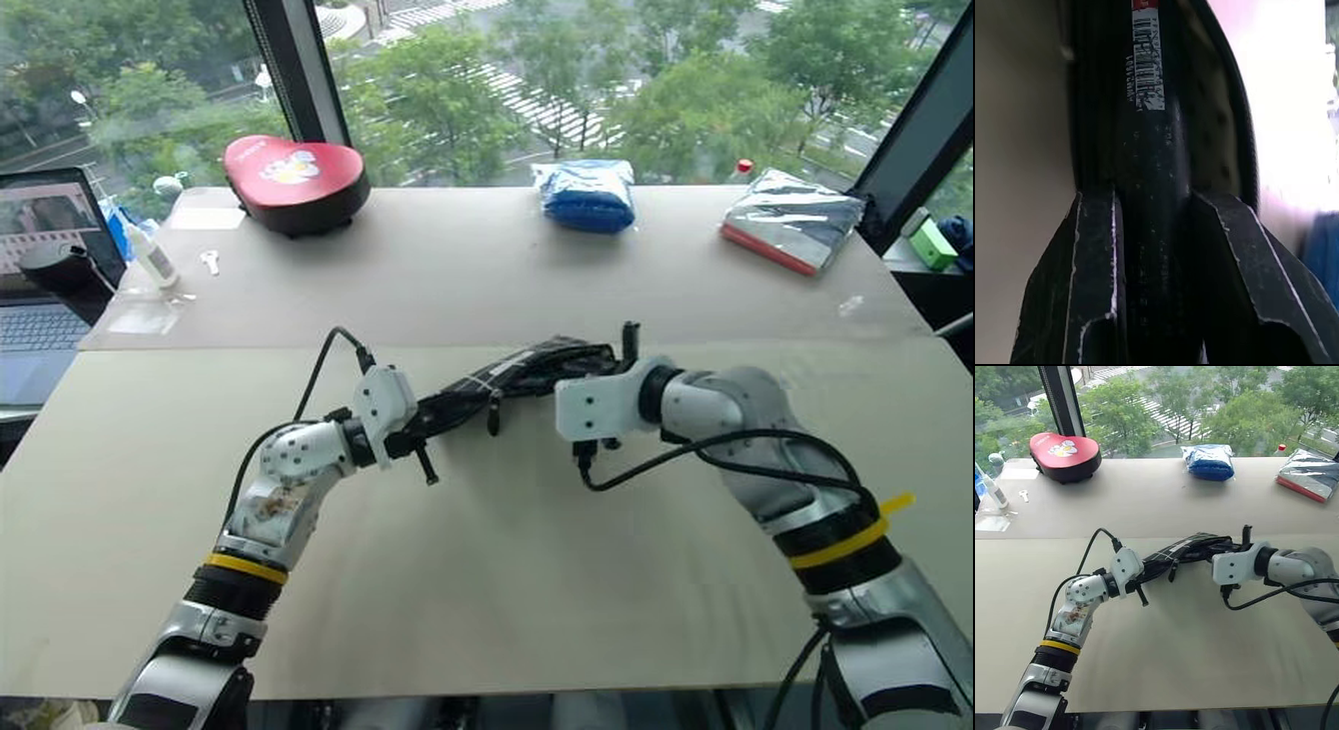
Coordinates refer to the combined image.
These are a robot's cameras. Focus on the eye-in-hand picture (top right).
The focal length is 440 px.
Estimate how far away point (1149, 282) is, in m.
0.080
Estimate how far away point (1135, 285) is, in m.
0.081
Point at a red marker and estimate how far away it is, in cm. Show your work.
Location: (1145, 104)
Edges: (1119, 194), (1189, 191)
Span in pixels = sqrt((1189 - 1119)**2 + (194 - 191)**2) = 70 px
Actual span ~ 1.5 cm
Depth = focal length * actual span / span in pixels = 440 * 1.5 / 70 = 9.4 cm
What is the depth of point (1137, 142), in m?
0.099
